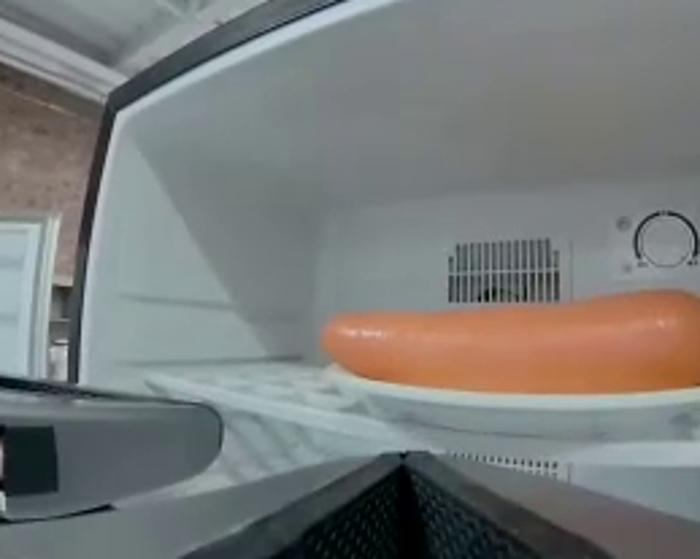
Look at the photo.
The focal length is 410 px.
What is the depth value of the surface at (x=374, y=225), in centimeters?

around 35.5 cm

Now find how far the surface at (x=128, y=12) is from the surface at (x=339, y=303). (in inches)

around 106.4 in

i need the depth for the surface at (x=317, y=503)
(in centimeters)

around 8.4 cm

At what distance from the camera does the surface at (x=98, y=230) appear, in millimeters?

around 232 mm

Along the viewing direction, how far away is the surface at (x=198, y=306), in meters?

around 0.288 m

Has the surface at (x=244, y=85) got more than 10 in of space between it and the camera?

no

